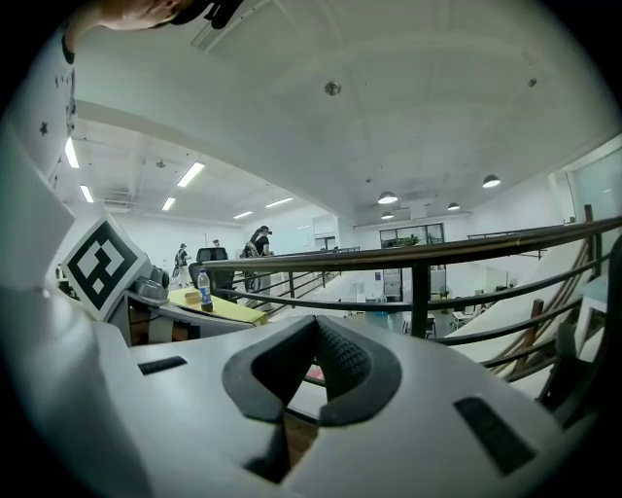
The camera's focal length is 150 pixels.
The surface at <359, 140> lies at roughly 291 centimetres from the camera.
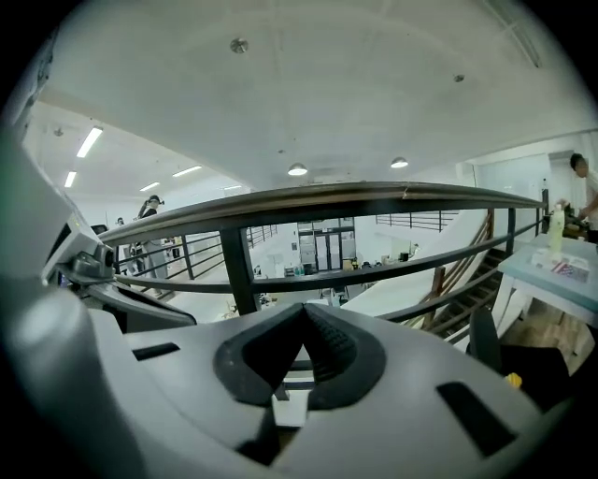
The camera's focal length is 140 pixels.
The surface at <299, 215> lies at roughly 31 centimetres from the camera.
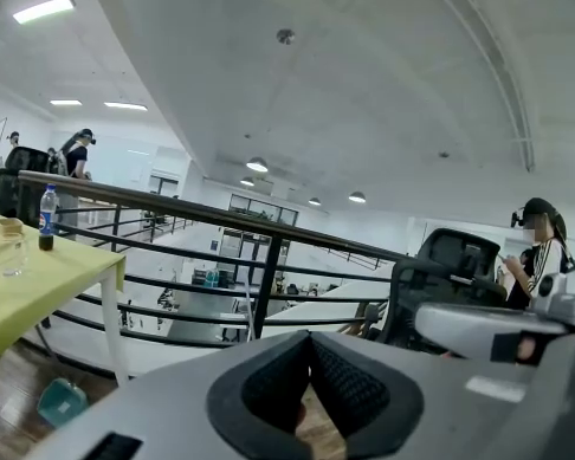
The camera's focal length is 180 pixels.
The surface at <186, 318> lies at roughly 84 centimetres from the camera.
